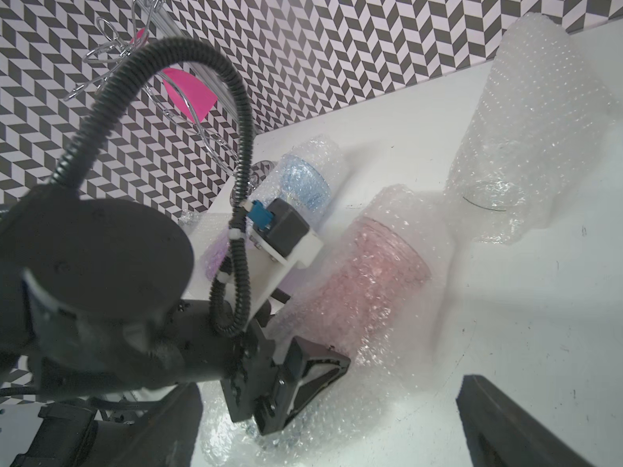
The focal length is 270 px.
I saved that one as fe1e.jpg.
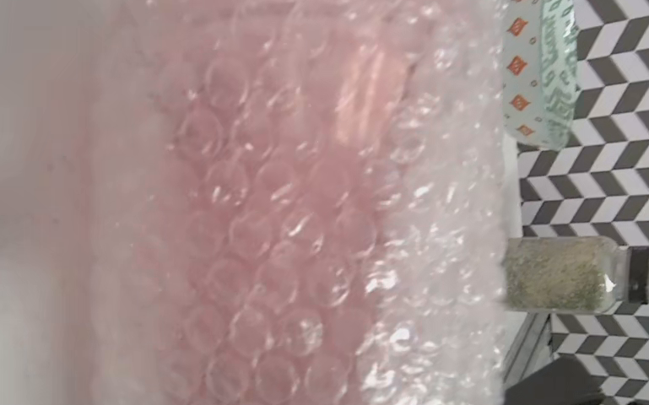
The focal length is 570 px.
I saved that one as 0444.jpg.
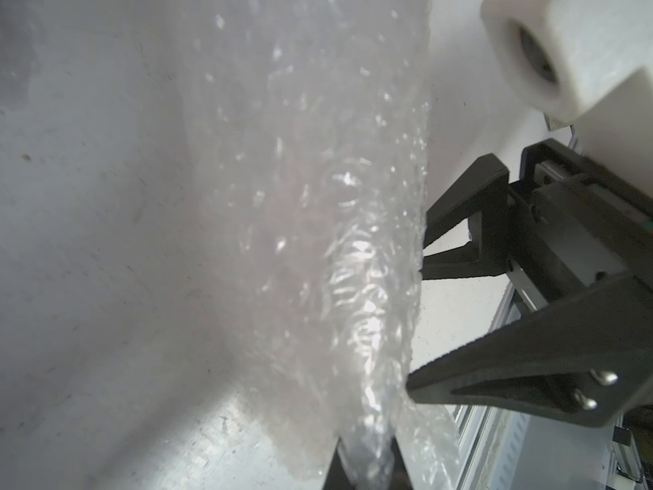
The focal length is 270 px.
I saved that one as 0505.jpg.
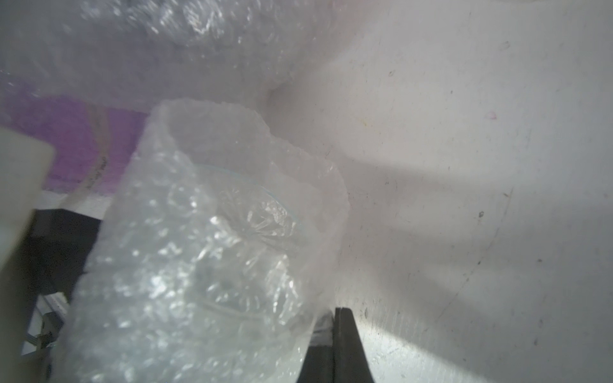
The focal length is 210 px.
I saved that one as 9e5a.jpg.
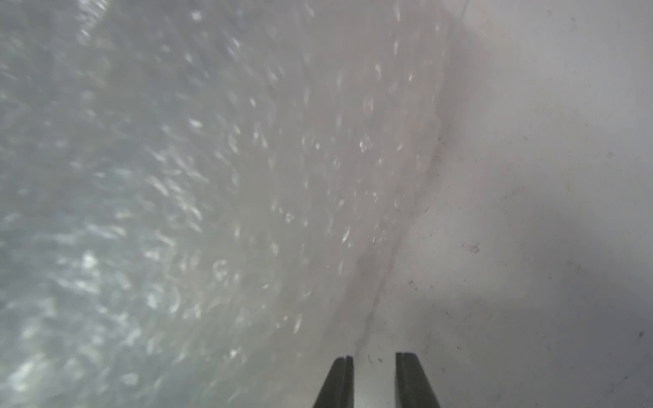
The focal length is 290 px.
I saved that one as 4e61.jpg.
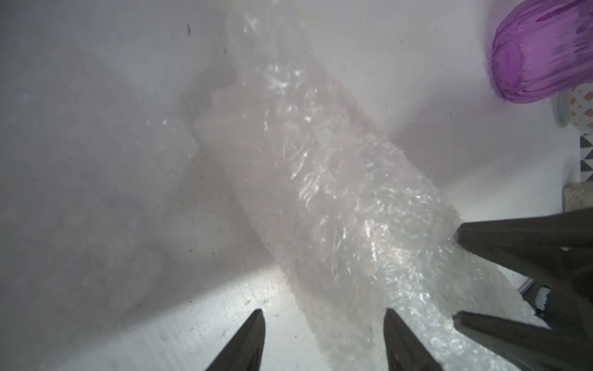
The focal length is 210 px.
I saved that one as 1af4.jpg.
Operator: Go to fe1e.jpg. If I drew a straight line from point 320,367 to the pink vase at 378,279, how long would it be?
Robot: ~8.7 centimeters
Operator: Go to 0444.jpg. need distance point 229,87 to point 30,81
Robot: ~9.1 centimeters
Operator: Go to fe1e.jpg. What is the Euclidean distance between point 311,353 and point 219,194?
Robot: ~74.0 centimeters
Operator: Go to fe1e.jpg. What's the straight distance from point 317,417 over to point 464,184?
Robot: ~24.4 centimeters
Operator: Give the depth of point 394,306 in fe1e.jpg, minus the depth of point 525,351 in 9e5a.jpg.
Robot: 15.0 centimeters
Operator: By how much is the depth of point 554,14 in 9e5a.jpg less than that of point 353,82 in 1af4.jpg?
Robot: 7.3 centimeters
